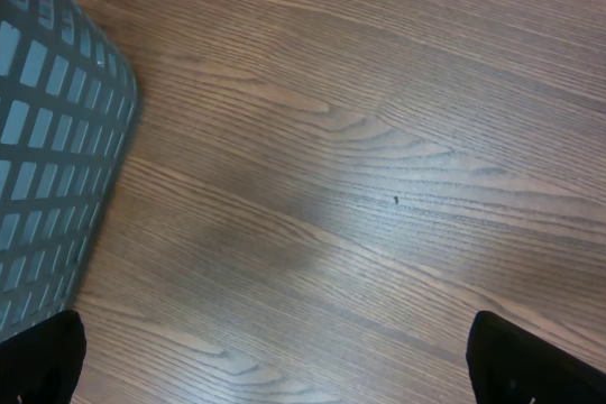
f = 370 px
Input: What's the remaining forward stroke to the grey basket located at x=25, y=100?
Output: around 15 cm
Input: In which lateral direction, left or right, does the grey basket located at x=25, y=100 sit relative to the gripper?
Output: left
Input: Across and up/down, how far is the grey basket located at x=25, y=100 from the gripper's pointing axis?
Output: left 15 cm / up 3 cm
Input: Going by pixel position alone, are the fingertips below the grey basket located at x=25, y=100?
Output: yes
